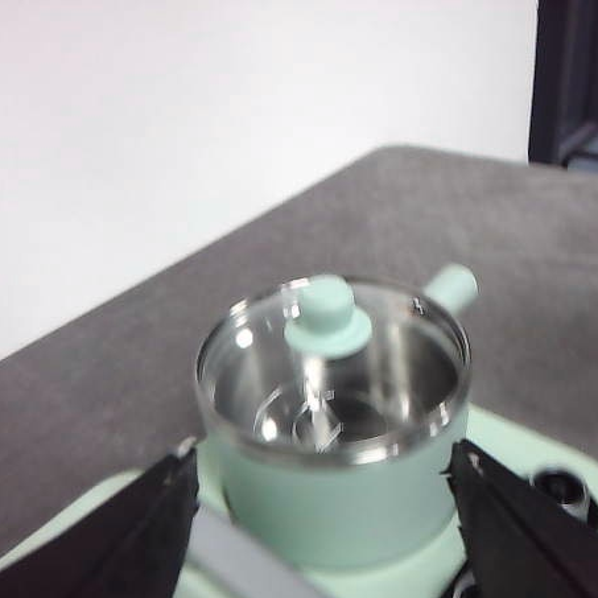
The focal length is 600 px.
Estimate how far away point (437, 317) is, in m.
0.376
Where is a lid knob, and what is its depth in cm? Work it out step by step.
Pixel: (333, 329)
Edge pixels: (299, 305), (370, 336)
Size in the image = sqrt((370 - 299)^2 + (336 - 305)^2) = 77 px
Physical size: about 4.3 cm
Distance from the camera = focal length * physical size / size in the image = 600 * 4.3 / 77 = 33.5 cm
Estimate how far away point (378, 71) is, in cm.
95.4
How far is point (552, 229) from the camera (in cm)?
74.0
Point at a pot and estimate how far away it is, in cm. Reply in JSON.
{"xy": [283, 382], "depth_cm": 40.5}
